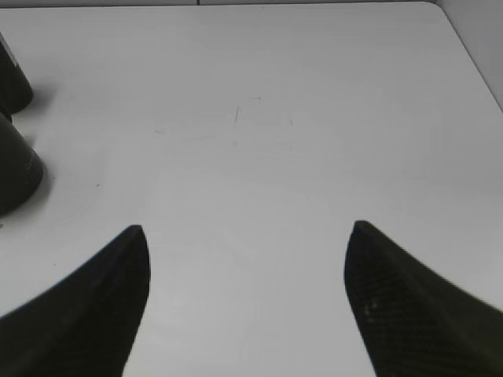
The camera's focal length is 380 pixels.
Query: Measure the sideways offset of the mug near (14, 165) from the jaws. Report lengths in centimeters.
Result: Left by 21.2 centimeters
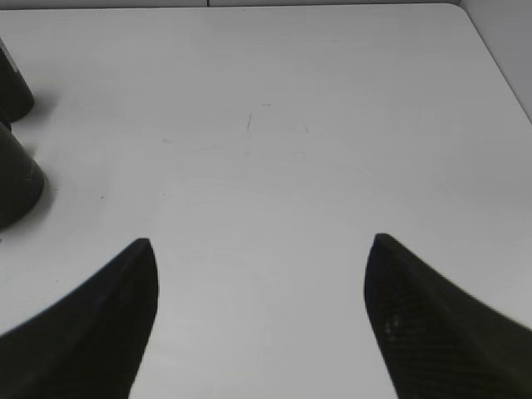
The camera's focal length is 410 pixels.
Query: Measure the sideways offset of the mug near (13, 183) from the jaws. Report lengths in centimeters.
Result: Left by 21.5 centimeters
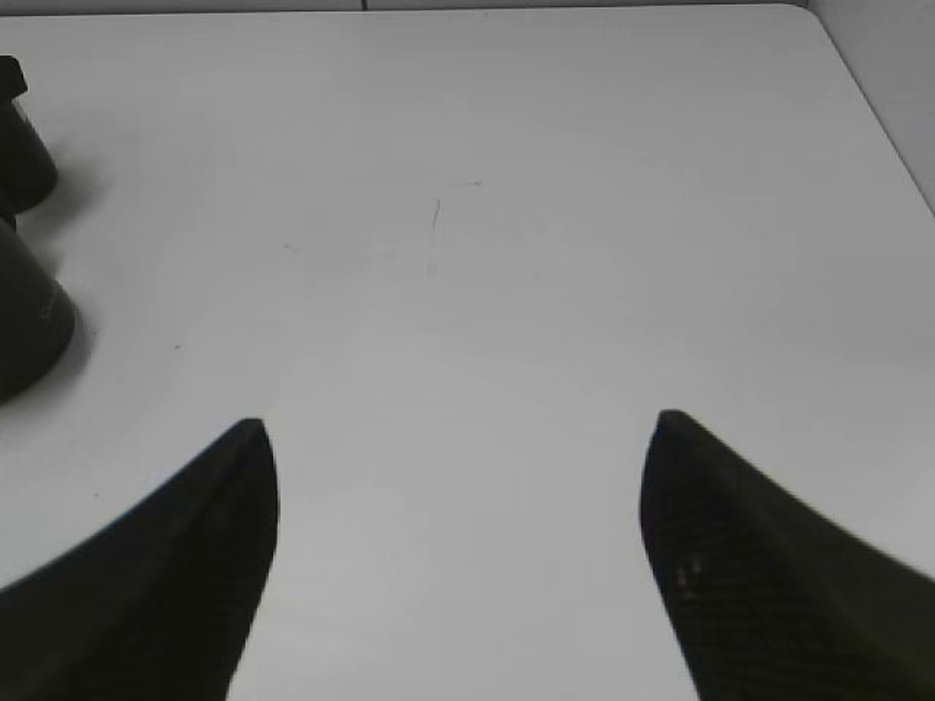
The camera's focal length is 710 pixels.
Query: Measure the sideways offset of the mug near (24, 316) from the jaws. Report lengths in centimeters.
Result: Left by 21.5 centimeters
